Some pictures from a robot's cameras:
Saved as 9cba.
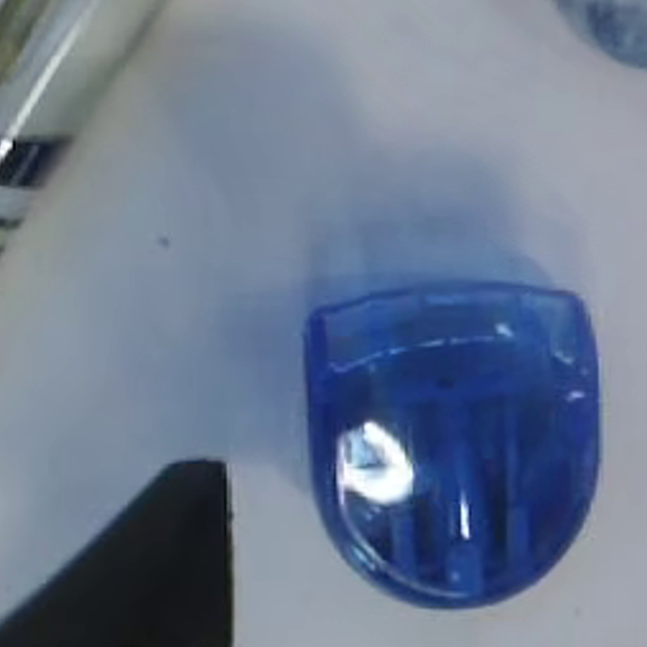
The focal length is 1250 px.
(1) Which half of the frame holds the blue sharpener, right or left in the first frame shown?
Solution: right
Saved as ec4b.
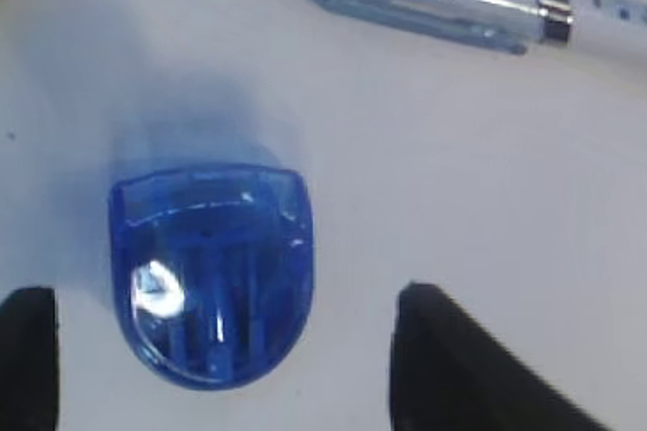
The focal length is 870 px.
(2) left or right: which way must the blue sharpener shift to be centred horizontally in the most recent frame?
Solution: right
